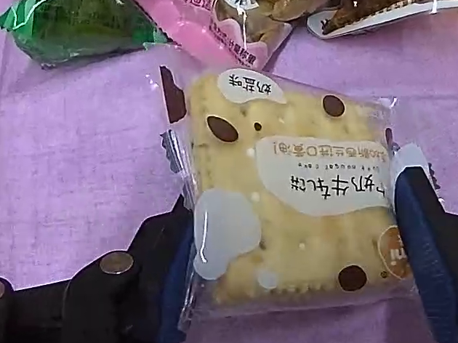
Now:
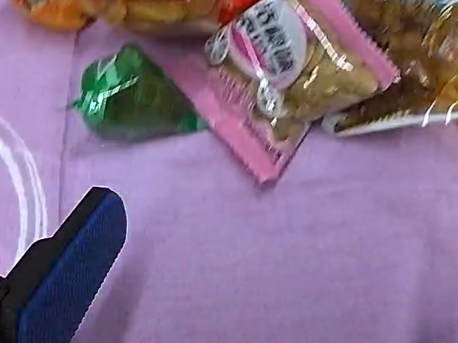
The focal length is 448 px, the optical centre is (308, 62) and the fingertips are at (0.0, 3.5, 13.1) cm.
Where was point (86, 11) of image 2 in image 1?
out of view
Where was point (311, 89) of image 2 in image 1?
out of view
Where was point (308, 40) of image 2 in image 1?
out of view
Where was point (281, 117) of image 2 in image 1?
[252, 11]
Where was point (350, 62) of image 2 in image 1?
out of view
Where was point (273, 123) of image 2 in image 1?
[243, 20]
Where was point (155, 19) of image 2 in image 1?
out of view
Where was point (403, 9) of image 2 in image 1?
out of view
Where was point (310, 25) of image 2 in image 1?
out of view
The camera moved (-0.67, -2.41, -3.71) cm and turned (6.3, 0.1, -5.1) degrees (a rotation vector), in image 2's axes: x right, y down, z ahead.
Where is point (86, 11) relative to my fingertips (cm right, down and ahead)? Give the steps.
Match in image 1: out of view, so can't triangulate
Depth ~ 19.0 cm
Right of the camera ~ -10.3 cm
Down from the camera ~ -2.3 cm
Offset = (right, down, depth) - fingertips = (-10.3, -2.3, 19.0) - (0.0, 3.5, 13.1) = (-10.3, -5.8, 5.9) cm
Is that point where the fingertips would close? no
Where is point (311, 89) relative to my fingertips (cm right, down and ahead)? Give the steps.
Match in image 1: out of view, so can't triangulate
Depth ~ 18.8 cm
Right of the camera = (x - centre x) * depth / focal length = (311 - 308) * 18.8 / 448 = 0.1 cm
Down from the camera = (y - centre y) * depth / focal length = (89 - 62) * 18.8 / 448 = 1.1 cm
Offset = (right, down, depth) - fingertips = (0.1, 1.1, 18.8) - (0.0, 3.5, 13.1) = (0.1, -2.4, 5.7) cm
Is that point where the fingertips would close? no
